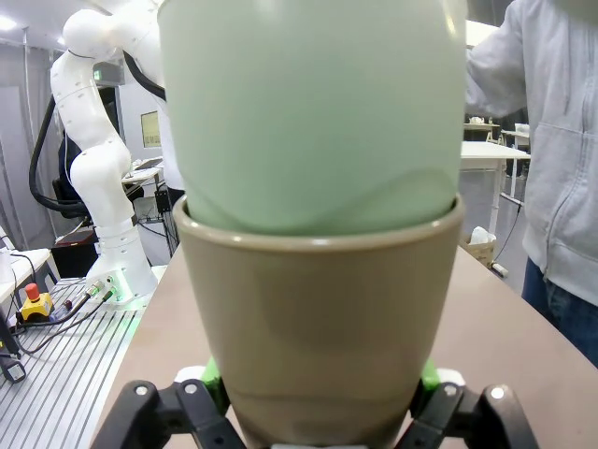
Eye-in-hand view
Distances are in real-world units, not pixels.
Judging from the image, how far is the spot at column 108, row 303 from the spot at column 297, row 399?
=> Close to 89.0 cm.
The spot at column 108, row 303: more than 110 cm from the lens or not?
=> No
Taking 15 cm as the threshold, is the spot at column 227, row 100 beyond it from the camera?
=> No
distance from the spot at column 227, row 100 to the spot at column 392, row 167?
=> My estimate is 3.5 cm.
I'd like the distance from the camera to the spot at column 295, row 286.
=> I'd say 6.9 cm.
For this image, determine the depth of the spot at column 297, row 399.
=> 8.7 cm, roughly.
Find which of the spot at column 317, row 405 and the spot at column 392, row 167 lies farther from the camera.
=> The spot at column 317, row 405 lies farther out.
What distance separates the spot at column 23, row 174 from the camera?
=> 266.5 cm or so.
